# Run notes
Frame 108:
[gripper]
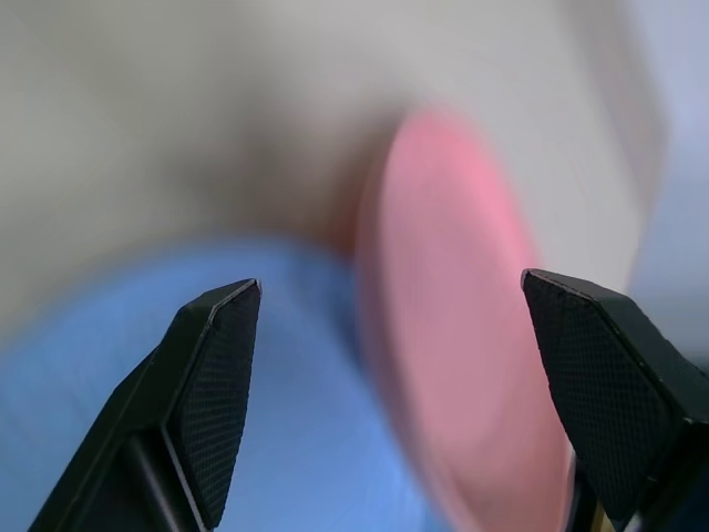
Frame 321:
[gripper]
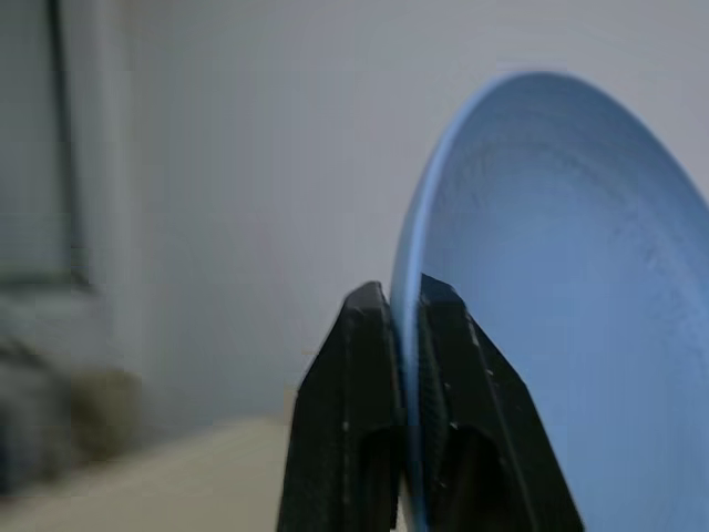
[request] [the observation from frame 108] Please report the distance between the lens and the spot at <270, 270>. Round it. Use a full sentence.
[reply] The spot at <270, 270> sits 15 cm from the camera.
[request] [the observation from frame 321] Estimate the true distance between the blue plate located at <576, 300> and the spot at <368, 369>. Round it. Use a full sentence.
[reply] A straight line from the blue plate located at <576, 300> to the spot at <368, 369> would be 12 cm long.
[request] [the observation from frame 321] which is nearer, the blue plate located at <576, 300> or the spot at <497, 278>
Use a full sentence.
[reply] Comparing the blue plate located at <576, 300> and the spot at <497, 278>, the smaller distance from the camera belongs to the spot at <497, 278>.
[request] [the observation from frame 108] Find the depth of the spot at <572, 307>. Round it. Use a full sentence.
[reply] Measured from the camera, the spot at <572, 307> is 8 cm away.
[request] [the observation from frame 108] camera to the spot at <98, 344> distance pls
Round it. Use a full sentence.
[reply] The depth at the spot at <98, 344> is 12 cm.
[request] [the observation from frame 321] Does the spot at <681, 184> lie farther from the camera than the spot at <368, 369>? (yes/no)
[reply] yes
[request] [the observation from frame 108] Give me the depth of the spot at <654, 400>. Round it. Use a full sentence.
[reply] The depth of the spot at <654, 400> is 6 cm.
